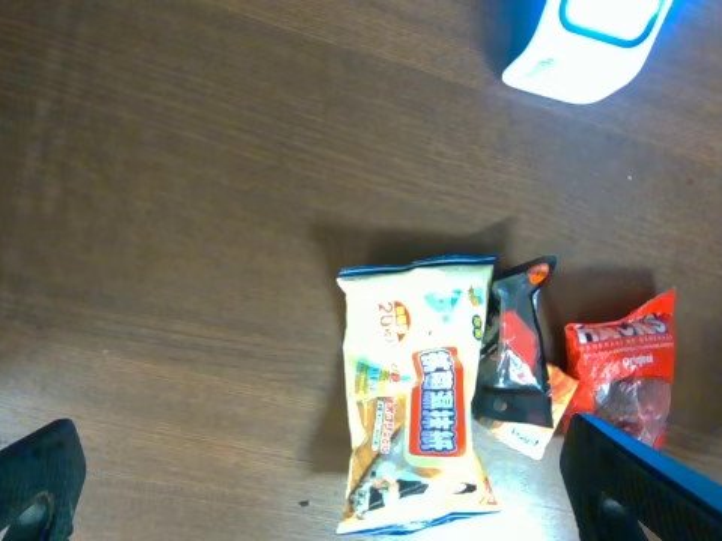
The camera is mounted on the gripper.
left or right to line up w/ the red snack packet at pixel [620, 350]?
right
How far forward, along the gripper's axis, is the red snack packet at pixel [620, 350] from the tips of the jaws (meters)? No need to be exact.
0.26 m
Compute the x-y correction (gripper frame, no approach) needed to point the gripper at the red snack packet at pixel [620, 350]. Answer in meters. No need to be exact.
right: 0.24 m, down: 0.16 m
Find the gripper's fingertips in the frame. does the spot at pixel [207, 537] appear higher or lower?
lower
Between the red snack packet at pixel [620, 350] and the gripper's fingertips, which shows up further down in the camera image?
the gripper's fingertips
